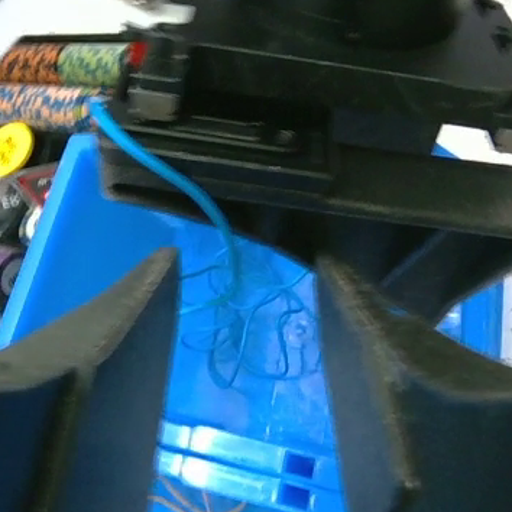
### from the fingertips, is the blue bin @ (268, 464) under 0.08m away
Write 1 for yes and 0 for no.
0

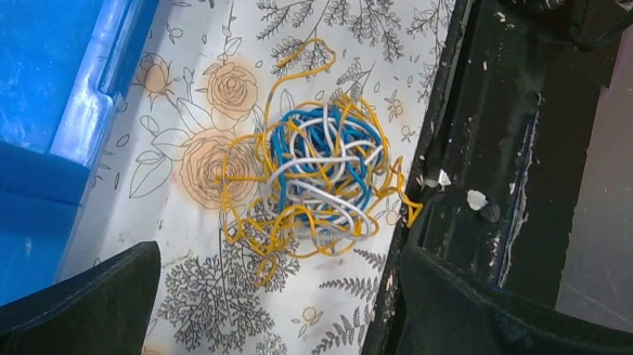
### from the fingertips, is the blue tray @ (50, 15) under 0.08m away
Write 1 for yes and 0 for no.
0

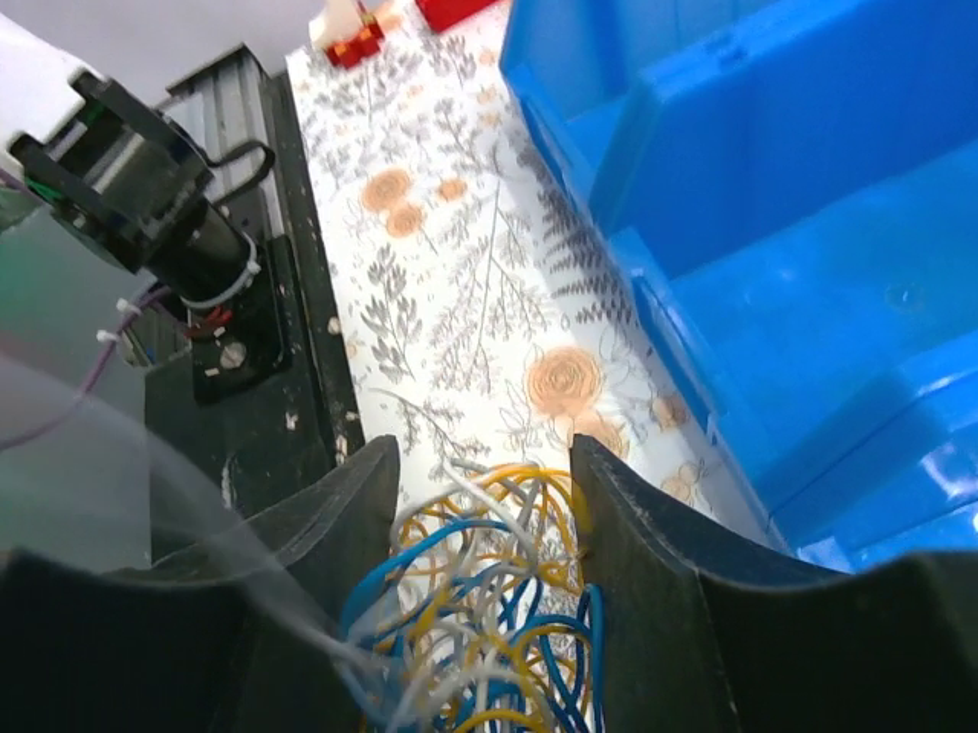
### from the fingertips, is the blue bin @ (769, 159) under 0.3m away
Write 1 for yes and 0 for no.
1

